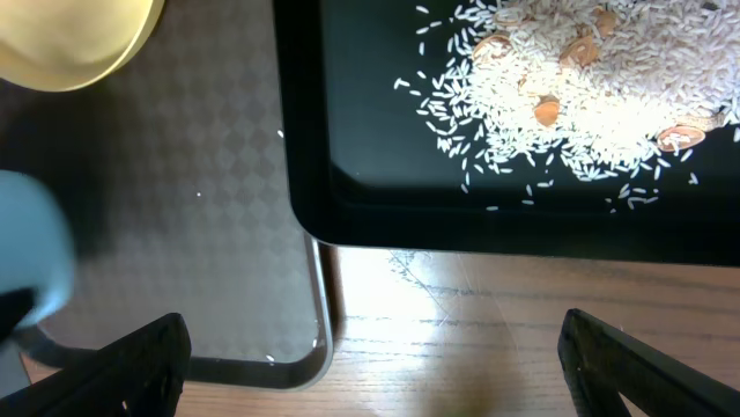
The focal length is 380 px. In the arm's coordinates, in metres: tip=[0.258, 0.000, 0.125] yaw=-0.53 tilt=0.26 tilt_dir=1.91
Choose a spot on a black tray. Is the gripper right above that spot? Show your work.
Black tray: pixel (376, 195)
Where the gripper would land: (414, 207)
Gap right in the picture ~ -0.023 m
Gap up in the picture ~ 0.006 m
Picture right, in the arm's axes = (cos(yaw), sin(yaw)) = (cos(-0.53), sin(-0.53)) = (0.863, -0.506)
Picture up, in the arm's axes = (-sin(yaw), cos(yaw)) = (0.506, 0.863)
Move = gap right * picture right + gap up * picture up = -0.023 * (0.863, -0.506) + 0.006 * (0.506, 0.863) = (-0.017, 0.017) m
Target = tip + move = (0.258, 0.000) + (-0.017, 0.017) = (0.241, 0.017) m
Length of the move = sqrt((-0.017)**2 + 0.017**2) = 0.024 m
Lined up (within 0.02 m)? 0.024 >= 0.02, so no
